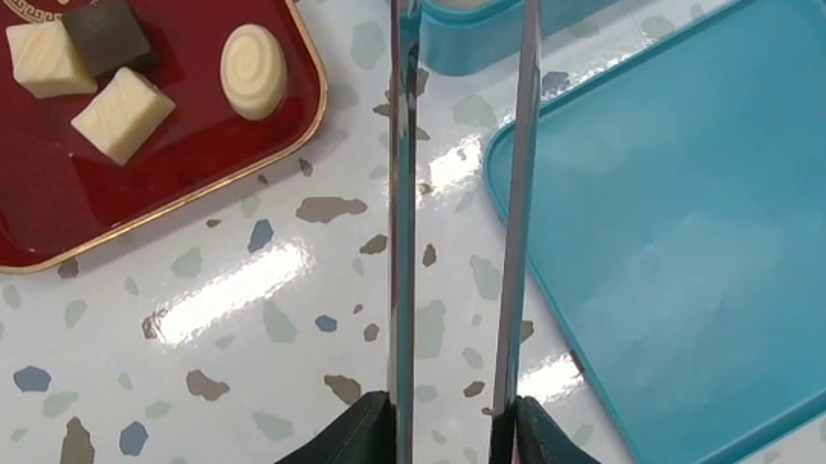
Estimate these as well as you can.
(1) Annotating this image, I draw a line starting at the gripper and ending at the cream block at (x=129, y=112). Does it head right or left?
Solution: left
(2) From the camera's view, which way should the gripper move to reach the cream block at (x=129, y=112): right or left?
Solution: left
